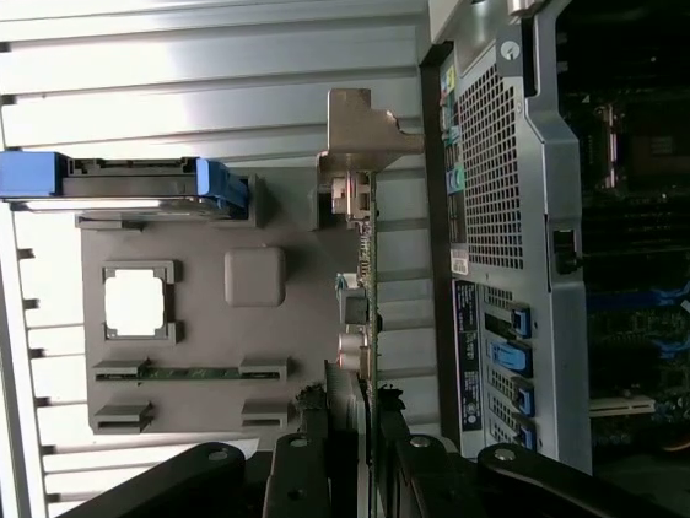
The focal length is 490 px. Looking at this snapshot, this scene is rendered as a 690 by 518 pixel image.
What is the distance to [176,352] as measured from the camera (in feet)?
1.221

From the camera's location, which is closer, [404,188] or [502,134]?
[502,134]

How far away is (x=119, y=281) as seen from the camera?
0.353 metres

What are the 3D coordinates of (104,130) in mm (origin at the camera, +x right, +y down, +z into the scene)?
(-188, -101, 371)

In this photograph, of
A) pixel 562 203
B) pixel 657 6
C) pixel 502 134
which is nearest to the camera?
pixel 562 203

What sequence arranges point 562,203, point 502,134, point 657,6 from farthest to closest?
point 657,6, point 502,134, point 562,203

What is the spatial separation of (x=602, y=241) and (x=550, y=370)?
0.191m

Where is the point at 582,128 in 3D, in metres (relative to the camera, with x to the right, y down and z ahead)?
(0.179, -0.098, 0.371)

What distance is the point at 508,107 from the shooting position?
0.254 metres

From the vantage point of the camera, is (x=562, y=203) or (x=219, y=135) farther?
(x=219, y=135)

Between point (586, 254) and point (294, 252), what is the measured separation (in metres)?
0.223

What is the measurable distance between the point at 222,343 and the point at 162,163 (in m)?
0.189

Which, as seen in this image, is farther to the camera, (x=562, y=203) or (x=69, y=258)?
(x=69, y=258)

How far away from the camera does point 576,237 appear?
222 mm

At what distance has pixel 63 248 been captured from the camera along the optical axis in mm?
371

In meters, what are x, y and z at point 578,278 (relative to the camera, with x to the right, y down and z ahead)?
(0.106, 0.009, 0.222)

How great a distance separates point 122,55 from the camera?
0.369 m

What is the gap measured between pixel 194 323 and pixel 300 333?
0.083 meters

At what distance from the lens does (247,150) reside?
37.7 cm

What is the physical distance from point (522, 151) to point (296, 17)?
228 millimetres

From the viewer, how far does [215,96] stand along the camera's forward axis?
0.374m

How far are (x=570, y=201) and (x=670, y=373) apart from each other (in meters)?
0.254

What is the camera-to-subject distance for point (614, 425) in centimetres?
37.9
